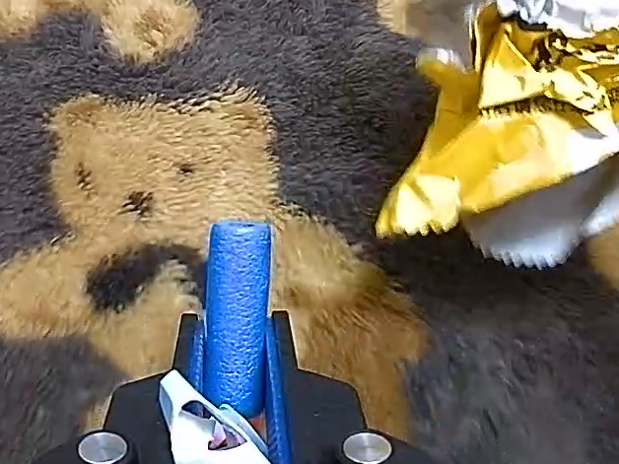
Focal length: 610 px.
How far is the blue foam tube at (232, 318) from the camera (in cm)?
11.3
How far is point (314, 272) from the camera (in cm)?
15.9
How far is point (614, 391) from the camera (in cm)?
13.9
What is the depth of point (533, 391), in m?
0.139
